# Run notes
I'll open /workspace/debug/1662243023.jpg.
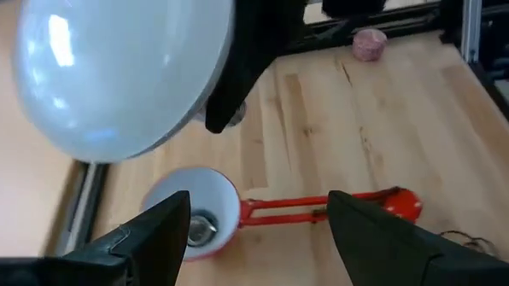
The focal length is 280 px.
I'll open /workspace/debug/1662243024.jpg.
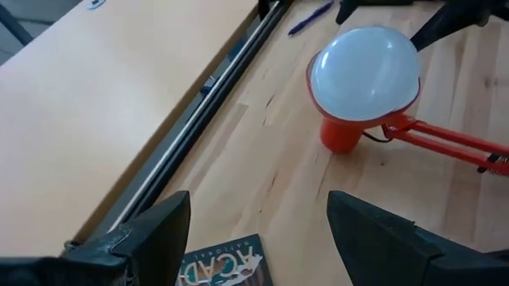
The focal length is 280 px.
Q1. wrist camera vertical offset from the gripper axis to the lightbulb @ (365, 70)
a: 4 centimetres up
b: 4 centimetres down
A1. a: 4 centimetres up

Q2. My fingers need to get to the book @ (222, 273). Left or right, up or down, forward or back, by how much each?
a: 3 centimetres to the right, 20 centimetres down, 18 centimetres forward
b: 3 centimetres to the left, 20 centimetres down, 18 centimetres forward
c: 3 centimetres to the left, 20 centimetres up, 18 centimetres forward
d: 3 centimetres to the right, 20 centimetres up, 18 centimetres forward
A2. b: 3 centimetres to the left, 20 centimetres down, 18 centimetres forward

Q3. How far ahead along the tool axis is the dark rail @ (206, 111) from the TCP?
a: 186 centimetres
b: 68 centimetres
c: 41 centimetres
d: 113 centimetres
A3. c: 41 centimetres

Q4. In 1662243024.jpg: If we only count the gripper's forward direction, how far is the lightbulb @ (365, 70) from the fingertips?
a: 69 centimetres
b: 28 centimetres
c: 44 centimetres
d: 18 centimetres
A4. d: 18 centimetres

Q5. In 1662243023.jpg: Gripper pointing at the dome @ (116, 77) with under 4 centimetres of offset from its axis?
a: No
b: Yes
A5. a: No

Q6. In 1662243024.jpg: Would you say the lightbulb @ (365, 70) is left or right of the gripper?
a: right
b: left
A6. a: right

